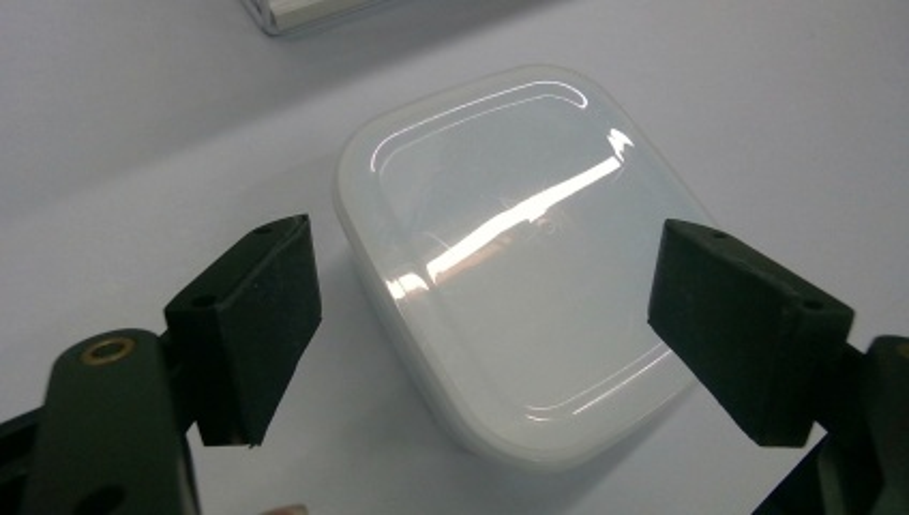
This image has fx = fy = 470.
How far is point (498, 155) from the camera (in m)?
0.156
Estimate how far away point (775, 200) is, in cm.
25.2
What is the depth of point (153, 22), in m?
0.239
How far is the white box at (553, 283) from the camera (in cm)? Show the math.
Real span ≈ 12.2 cm
Opposite edges: (445, 93), (636, 428)
Apparent span = √((636 - 445)² + (428 - 93)²) = 386 px
Depth = focal length · real span / apparent span = 470 · 12.2 / 386 = 14.9 cm
